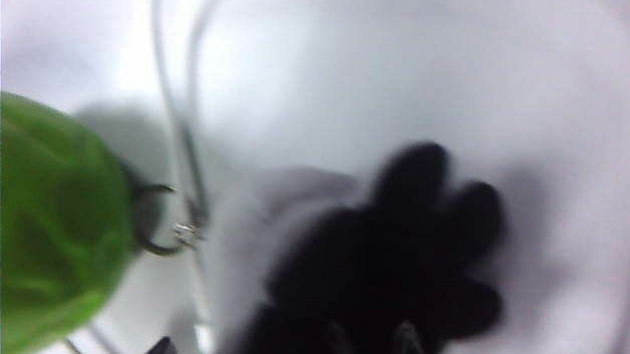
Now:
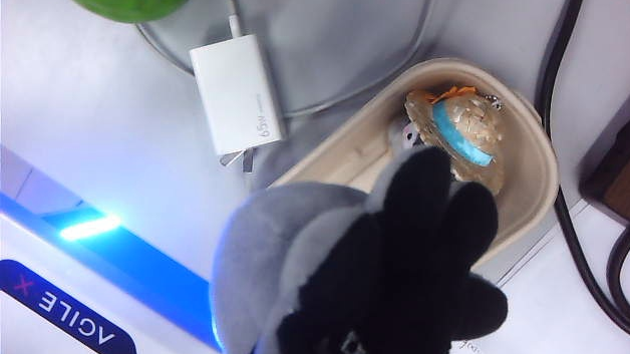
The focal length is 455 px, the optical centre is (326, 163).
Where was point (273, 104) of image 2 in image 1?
out of view
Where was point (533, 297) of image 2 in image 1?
out of view
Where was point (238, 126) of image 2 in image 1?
out of view
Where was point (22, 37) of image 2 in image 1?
out of view
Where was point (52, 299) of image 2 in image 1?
out of view
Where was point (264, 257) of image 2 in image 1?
moved
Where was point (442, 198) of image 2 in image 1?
on the gripper
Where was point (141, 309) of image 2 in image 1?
out of view
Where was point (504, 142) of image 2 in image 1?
out of view
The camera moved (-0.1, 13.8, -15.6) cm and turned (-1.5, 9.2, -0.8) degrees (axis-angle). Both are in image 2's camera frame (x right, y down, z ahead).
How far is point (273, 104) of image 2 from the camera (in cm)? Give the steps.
Same point in image 1: out of view, so can't triangulate
Depth ≈ 28.0 cm
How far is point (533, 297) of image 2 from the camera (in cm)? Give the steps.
Same point in image 1: out of view, so can't triangulate
Depth ≈ 31.1 cm
